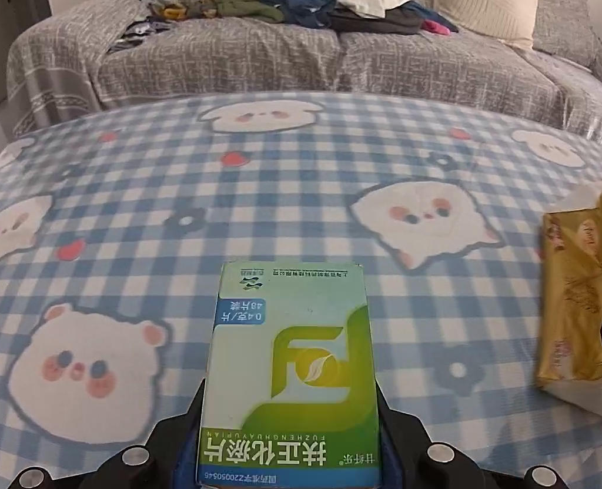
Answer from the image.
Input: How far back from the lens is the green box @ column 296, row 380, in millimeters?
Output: That's 94 mm.
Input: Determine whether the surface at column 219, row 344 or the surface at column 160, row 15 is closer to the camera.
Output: The surface at column 219, row 344, by the look of it.
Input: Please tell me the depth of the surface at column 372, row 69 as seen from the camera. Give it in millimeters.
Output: About 801 mm.
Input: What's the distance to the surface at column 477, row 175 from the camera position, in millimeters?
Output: The depth is 288 mm.
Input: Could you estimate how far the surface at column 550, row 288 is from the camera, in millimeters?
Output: Maybe 194 mm.
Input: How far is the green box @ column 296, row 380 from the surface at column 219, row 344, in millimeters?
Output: It comes to 25 mm.
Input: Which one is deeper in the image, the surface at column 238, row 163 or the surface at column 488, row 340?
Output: The surface at column 238, row 163 is further.
